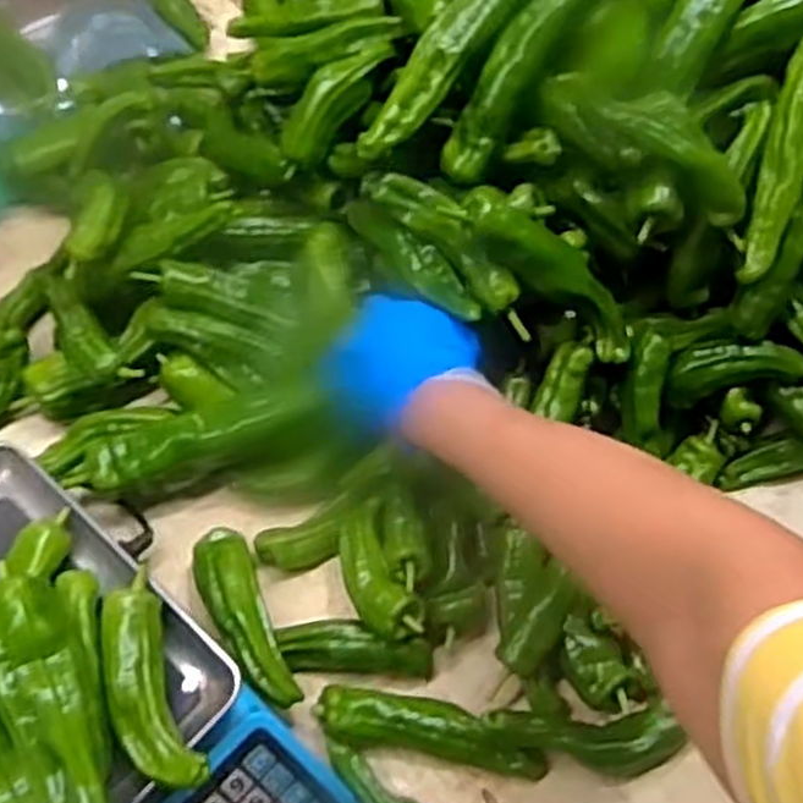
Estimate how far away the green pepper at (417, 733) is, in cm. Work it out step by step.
Endpoints: (314, 713), (543, 753)
Physical span: about 15.5 cm
Span in pixels = sqrt((543 - 314)^2 + (753 - 713)^2) = 232 px
Focal length: about 920 px
Distance = focal length * physical span / span in pixels = 920 * 15.5 / 232 = 61.5 cm
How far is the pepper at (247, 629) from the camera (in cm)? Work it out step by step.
Endpoints: (216, 528), (283, 709)
Physical span: about 13.2 cm
Span in pixels = sqrt((283 - 216)^2 + (709 - 528)^2) = 193 px
Distance = focal length * physical span / span in pixels = 920 * 13.2 / 193 = 62.9 cm
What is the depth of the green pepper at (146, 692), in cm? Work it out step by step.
Endpoints: (115, 589), (174, 788)
Physical span: about 11.7 cm
Span in pixels = sqrt((174 - 115)^2 + (788 - 589)^2) = 208 px
Distance = focal length * physical span / span in pixels = 920 * 11.7 / 208 = 51.8 cm
